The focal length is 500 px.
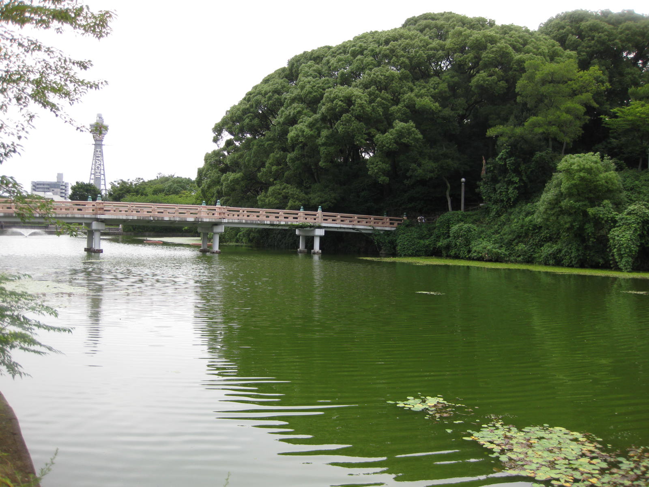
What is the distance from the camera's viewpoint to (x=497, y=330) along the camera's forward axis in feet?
27.6

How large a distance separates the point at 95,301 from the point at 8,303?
5964 millimetres

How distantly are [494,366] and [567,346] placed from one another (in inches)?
73.4

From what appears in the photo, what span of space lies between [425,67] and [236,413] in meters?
31.1

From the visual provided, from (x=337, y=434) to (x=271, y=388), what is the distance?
4.11ft

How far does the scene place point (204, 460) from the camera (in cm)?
357

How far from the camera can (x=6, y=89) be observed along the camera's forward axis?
5.93m

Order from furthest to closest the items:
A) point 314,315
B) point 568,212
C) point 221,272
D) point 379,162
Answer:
point 379,162, point 568,212, point 221,272, point 314,315

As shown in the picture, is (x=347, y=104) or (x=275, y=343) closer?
(x=275, y=343)

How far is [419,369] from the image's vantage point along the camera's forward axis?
597 cm

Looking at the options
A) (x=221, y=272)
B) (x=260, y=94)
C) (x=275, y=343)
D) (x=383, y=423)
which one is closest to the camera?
(x=383, y=423)

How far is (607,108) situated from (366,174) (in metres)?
15.0

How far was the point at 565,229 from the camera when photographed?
2172 centimetres

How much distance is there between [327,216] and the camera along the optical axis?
108ft

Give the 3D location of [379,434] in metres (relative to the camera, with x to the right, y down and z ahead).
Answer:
(0.45, 1.57, 4.09)

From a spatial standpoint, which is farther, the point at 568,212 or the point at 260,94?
the point at 260,94

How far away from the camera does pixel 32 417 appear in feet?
13.8

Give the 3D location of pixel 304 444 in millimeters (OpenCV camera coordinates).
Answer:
(-154, 1568, 3891)

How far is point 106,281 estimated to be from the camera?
536 inches

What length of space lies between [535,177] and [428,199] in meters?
8.71

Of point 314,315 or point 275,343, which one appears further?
point 314,315

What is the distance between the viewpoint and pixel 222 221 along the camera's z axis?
28.8m

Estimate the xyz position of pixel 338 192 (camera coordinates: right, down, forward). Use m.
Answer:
(0.92, -3.43, 33.75)
